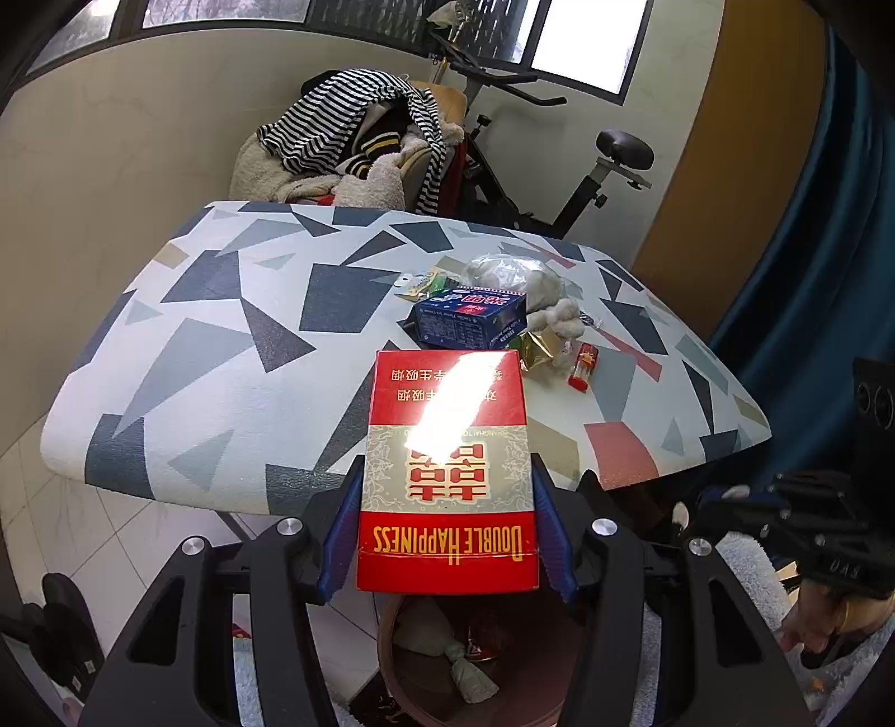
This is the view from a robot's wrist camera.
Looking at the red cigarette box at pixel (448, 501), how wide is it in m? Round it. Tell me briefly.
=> Something like 0.05 meters.
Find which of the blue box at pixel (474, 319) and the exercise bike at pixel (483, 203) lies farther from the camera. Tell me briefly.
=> The exercise bike is further away.
